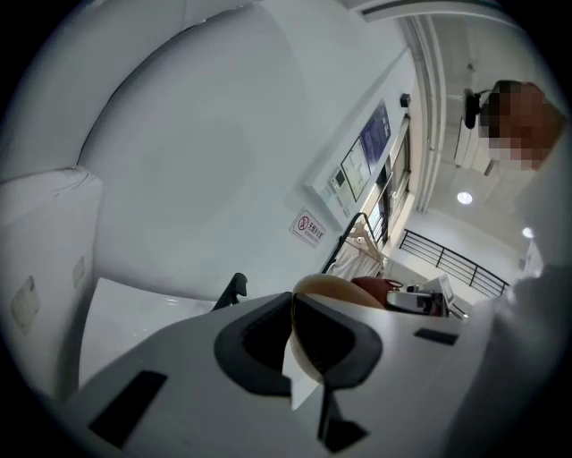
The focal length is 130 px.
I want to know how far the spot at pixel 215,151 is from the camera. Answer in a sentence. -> The range from the camera to the spot at pixel 215,151 is 28.5 centimeters.
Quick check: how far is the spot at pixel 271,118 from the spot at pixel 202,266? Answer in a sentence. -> Between the spot at pixel 271,118 and the spot at pixel 202,266, the distance is 50.1 centimeters.
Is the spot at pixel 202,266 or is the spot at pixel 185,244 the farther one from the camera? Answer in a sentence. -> Between the spot at pixel 202,266 and the spot at pixel 185,244, the one lying at greater depth is the spot at pixel 202,266.
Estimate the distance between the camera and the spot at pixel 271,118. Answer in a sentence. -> Relative to the camera, the spot at pixel 271,118 sits at a depth of 33.0 centimeters.
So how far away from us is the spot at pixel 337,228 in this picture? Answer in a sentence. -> In this image, the depth of the spot at pixel 337,228 is roughly 77.0 centimeters.
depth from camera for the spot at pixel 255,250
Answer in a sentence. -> Relative to the camera, the spot at pixel 255,250 sits at a depth of 49.1 centimeters.
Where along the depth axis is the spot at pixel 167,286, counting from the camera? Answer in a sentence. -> The distance between the lens and the spot at pixel 167,286 is 31.8 centimeters.
